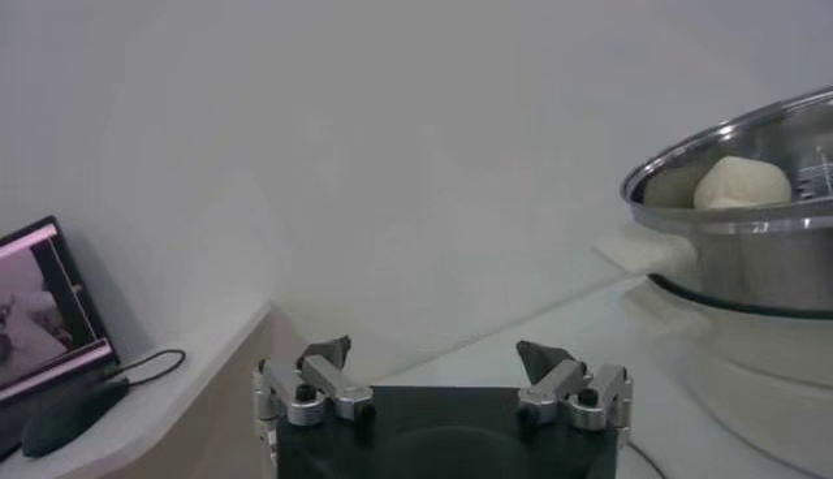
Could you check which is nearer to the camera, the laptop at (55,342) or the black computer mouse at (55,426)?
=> the black computer mouse
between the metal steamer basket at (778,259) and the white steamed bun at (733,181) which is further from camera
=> the white steamed bun
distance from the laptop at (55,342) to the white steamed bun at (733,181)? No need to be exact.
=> approx. 36 in
